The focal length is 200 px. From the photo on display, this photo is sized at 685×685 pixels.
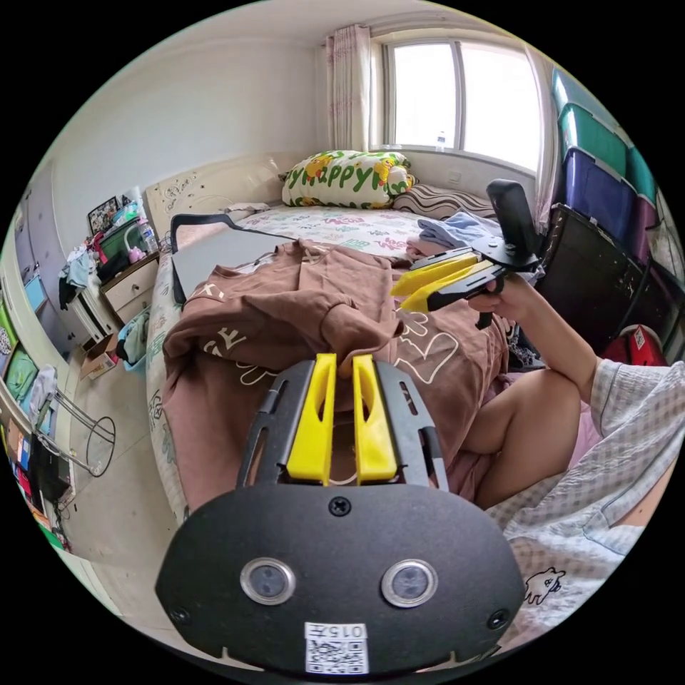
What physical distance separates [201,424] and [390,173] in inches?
77.22

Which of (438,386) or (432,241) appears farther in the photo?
(432,241)

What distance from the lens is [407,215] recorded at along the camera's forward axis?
1298mm

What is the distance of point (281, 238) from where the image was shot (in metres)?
0.88

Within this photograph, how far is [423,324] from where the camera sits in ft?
1.27

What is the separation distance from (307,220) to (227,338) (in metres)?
1.22

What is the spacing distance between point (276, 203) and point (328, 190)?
0.78 meters

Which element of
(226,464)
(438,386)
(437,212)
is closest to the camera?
(226,464)

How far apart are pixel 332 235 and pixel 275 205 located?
1612mm

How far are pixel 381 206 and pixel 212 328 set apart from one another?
1.77m

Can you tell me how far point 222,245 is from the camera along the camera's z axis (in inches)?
37.01

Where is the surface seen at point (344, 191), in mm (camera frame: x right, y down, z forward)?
(0, -1367, 1424)

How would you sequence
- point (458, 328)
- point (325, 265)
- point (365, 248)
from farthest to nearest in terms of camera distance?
point (365, 248) → point (325, 265) → point (458, 328)

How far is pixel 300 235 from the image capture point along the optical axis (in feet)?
2.96

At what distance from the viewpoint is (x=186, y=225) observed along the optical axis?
112.3 cm

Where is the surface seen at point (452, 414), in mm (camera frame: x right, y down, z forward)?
(162, 98, 266)

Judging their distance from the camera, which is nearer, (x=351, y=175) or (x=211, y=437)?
(x=211, y=437)

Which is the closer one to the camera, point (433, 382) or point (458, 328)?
point (433, 382)

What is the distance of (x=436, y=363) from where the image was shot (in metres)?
0.32

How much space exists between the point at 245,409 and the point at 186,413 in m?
0.11

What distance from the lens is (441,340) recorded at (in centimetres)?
35.6

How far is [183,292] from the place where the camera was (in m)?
0.57

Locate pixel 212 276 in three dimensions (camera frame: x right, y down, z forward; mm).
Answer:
(-427, -235, 541)
